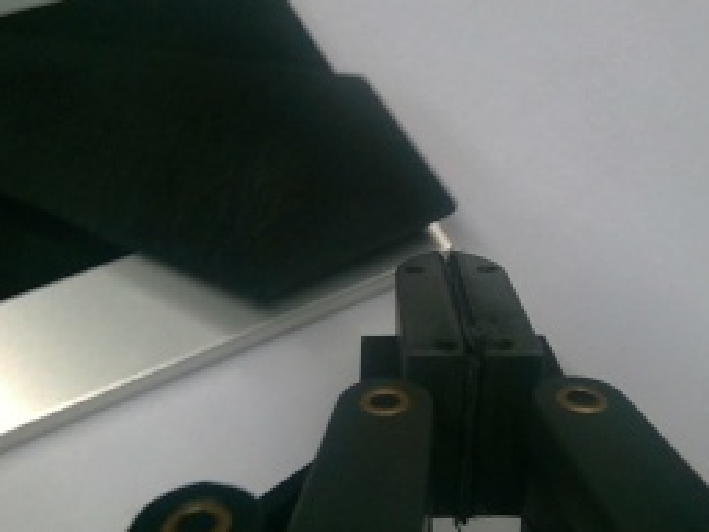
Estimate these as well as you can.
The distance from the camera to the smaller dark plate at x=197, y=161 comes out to 12.2 cm.
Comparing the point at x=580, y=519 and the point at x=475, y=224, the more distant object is the point at x=475, y=224.
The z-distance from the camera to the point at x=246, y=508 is 5.6 cm.
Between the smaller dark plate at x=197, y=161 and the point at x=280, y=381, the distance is 4.8 cm.
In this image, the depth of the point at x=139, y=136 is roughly 13.0 cm.
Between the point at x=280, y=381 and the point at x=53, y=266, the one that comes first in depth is the point at x=280, y=381.
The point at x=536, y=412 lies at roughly 6.5 cm from the camera.
